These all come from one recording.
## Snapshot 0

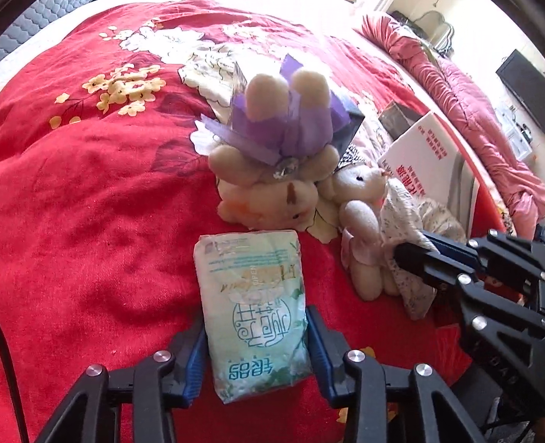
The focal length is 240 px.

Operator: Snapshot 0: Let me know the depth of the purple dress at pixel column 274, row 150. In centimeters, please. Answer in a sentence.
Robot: The depth of the purple dress at pixel column 274, row 150 is 10.2 centimetres.
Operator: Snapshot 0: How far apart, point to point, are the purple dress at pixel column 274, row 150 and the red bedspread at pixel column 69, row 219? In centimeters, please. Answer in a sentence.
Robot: Measured in 3D, the distance from the purple dress at pixel column 274, row 150 to the red bedspread at pixel column 69, row 219 is 12.4 centimetres.
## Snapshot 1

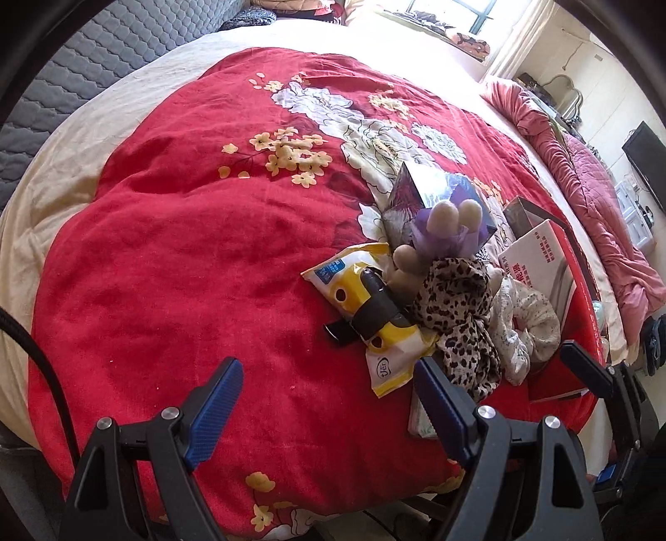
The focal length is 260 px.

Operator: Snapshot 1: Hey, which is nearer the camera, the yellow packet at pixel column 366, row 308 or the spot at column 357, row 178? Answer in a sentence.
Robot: Out of the yellow packet at pixel column 366, row 308 and the spot at column 357, row 178, closest to the camera is the yellow packet at pixel column 366, row 308.
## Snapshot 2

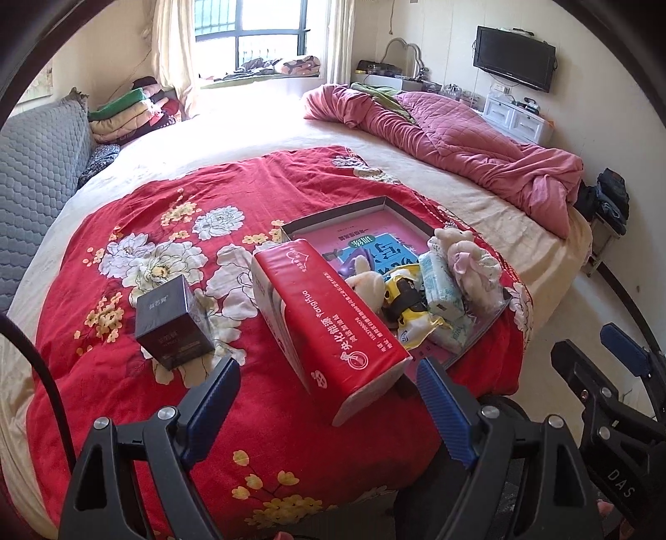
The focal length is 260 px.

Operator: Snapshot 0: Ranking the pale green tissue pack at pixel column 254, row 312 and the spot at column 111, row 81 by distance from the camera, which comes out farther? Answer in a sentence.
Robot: Of the pale green tissue pack at pixel column 254, row 312 and the spot at column 111, row 81, the camera is farther from the spot at column 111, row 81.
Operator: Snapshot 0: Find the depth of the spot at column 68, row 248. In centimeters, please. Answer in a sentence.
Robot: The z-distance from the camera to the spot at column 68, row 248 is 9.8 centimetres.
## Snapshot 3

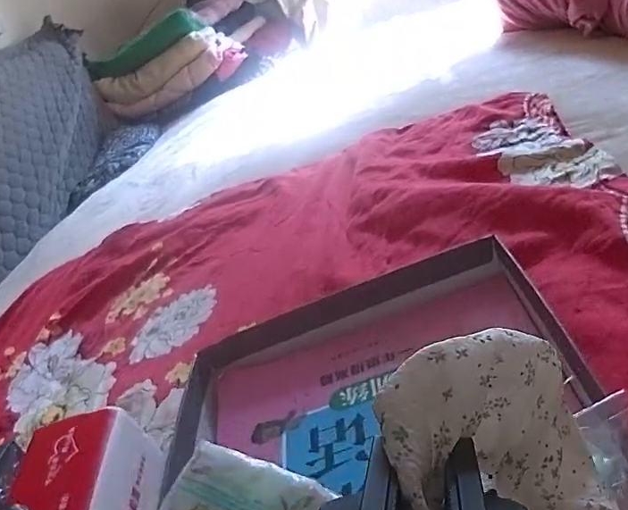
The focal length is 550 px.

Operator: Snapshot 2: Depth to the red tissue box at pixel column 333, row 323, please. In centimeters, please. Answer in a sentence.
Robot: The camera sees the red tissue box at pixel column 333, row 323 at a depth of 20.9 centimetres.
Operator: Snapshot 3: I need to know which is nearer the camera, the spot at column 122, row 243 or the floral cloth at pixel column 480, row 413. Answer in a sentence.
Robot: From the camera's viewpoint, the closer of the spot at column 122, row 243 and the floral cloth at pixel column 480, row 413 is the floral cloth at pixel column 480, row 413.
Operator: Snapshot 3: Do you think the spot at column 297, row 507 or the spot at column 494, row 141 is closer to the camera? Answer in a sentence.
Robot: In the comparison between the spot at column 297, row 507 and the spot at column 494, row 141, the closer to the camera is the spot at column 297, row 507.
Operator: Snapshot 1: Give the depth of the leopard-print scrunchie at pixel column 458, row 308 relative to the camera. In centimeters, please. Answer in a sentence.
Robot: The depth at the leopard-print scrunchie at pixel column 458, row 308 is 15.0 centimetres.
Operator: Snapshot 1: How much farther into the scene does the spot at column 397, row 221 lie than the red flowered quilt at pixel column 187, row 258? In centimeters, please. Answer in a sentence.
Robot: Behind the red flowered quilt at pixel column 187, row 258, at a greater camera distance, sits the spot at column 397, row 221, by 5.8 centimetres.
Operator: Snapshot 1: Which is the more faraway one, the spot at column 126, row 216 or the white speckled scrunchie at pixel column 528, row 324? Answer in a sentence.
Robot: Of the spot at column 126, row 216 and the white speckled scrunchie at pixel column 528, row 324, the more remote from the camera is the white speckled scrunchie at pixel column 528, row 324.
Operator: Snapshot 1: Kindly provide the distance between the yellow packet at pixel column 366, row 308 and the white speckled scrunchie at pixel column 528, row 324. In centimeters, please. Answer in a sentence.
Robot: The Euclidean distance from the yellow packet at pixel column 366, row 308 to the white speckled scrunchie at pixel column 528, row 324 measures 17.3 centimetres.
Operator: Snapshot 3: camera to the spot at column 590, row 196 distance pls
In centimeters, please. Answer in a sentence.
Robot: The depth at the spot at column 590, row 196 is 35.3 centimetres.
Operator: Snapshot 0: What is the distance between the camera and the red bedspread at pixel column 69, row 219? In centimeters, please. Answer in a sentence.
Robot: The distance from the camera to the red bedspread at pixel column 69, row 219 is 10.3 centimetres.
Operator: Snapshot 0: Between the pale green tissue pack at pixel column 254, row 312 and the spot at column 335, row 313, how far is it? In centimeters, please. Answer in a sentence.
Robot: The straight-line distance between the spot at column 335, row 313 and the pale green tissue pack at pixel column 254, row 312 is 6.5 centimetres.
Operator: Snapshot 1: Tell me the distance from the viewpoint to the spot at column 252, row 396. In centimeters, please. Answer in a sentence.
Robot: The distance between the lens and the spot at column 252, row 396 is 14.2 centimetres.
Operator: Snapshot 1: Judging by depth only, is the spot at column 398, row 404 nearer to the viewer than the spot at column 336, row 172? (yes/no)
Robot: yes
